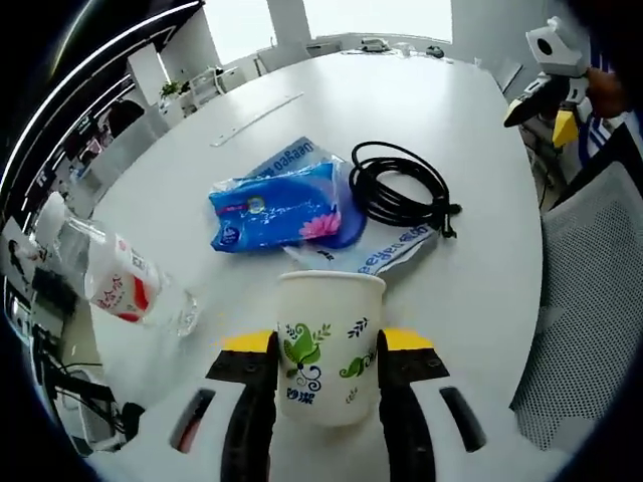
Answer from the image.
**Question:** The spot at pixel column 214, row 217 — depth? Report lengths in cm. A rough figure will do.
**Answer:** About 24cm.

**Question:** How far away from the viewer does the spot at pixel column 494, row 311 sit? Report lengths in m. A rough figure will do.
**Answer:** About 0.13m.

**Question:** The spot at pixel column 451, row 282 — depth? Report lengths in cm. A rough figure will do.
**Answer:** About 16cm.

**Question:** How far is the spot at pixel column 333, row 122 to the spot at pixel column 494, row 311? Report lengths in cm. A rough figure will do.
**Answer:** About 37cm.

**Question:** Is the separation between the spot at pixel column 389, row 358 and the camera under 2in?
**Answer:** No.

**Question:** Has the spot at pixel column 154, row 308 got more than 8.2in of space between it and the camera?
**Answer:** No.

